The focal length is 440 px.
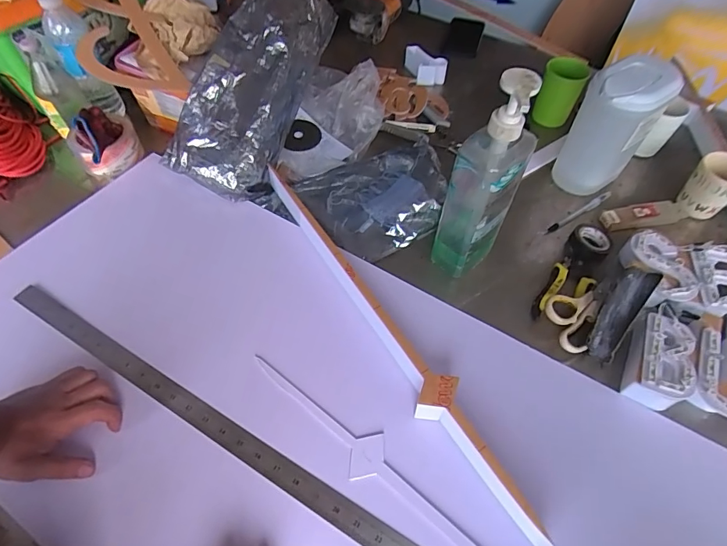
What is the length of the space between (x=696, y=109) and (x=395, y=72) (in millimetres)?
593

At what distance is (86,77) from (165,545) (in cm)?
75.2

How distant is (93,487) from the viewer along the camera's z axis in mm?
475

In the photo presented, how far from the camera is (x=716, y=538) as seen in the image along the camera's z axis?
482 mm

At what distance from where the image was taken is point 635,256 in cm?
62.7

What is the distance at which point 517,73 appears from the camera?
45.1 cm

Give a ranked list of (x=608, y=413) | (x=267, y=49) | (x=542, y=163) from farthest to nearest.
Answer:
(x=542, y=163)
(x=267, y=49)
(x=608, y=413)

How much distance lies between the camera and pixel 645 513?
503 millimetres

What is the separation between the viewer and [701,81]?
141.9 cm

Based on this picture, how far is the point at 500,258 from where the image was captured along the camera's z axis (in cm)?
68.3

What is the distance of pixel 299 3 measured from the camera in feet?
2.33

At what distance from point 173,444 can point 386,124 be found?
0.64 meters

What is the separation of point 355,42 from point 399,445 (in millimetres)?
937

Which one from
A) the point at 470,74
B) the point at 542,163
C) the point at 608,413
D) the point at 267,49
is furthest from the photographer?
the point at 470,74

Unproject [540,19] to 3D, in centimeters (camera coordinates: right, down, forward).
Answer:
(88.3, -126.2, 220.5)

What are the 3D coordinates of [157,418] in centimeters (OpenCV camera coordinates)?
(-23.8, 16.8, 51.1)

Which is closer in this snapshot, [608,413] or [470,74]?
[608,413]

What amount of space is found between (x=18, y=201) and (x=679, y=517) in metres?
1.04

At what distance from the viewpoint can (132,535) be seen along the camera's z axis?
0.45 metres

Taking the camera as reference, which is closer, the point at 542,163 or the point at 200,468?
the point at 200,468

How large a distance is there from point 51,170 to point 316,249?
0.53 m

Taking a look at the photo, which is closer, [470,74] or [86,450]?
[86,450]

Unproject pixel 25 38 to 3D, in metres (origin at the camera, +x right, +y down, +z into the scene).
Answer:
(-0.556, -0.386, 0.729)
